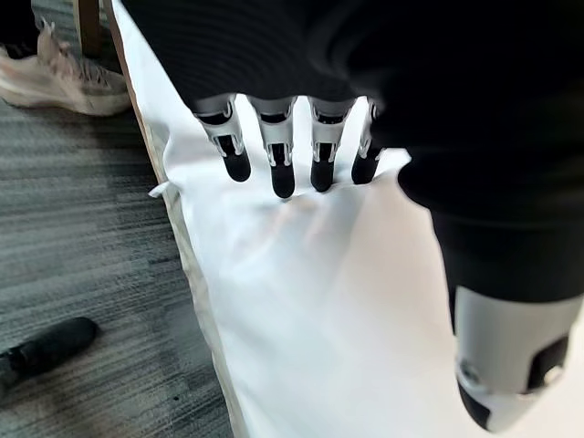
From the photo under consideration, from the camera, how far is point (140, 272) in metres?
0.733

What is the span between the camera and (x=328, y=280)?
0.555ft

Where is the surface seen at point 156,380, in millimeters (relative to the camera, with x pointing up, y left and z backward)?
(-345, 336, -679)

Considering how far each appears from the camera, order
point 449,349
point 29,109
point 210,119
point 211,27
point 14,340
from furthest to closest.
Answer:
point 29,109 → point 14,340 → point 449,349 → point 210,119 → point 211,27

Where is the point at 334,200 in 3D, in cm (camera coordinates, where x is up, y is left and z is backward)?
(2.3, -2.4, -18.6)

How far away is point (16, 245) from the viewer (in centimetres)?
62.4

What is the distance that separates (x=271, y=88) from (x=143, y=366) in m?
0.779

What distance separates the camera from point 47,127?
2.389 feet

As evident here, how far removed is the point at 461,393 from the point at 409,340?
0.088 metres

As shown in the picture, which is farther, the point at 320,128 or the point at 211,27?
the point at 320,128

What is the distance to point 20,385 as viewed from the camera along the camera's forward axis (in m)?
0.562

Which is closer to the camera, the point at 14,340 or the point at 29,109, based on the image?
the point at 14,340

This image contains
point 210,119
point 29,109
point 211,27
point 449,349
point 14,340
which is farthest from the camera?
point 29,109

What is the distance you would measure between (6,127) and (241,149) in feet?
2.923

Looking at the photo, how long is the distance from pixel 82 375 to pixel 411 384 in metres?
0.733

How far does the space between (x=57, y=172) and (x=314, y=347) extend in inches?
33.36

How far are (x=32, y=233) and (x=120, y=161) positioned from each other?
275 mm

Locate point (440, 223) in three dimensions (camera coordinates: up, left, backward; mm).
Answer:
(3, -30, -61)

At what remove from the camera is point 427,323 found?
0.536 feet

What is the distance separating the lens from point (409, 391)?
151 mm

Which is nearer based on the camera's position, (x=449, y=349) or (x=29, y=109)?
(x=449, y=349)

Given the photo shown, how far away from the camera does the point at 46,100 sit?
71.8 cm

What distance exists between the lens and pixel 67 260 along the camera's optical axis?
66.2cm
